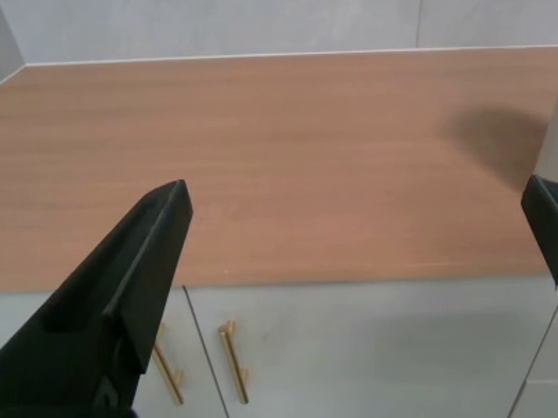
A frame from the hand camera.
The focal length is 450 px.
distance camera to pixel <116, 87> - 76.5 cm.
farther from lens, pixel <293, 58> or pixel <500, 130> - Pixel <293, 58>.
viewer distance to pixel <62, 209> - 49.1 cm.
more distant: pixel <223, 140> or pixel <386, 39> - Pixel <386, 39>.
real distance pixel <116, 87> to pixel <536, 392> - 76.7 cm.
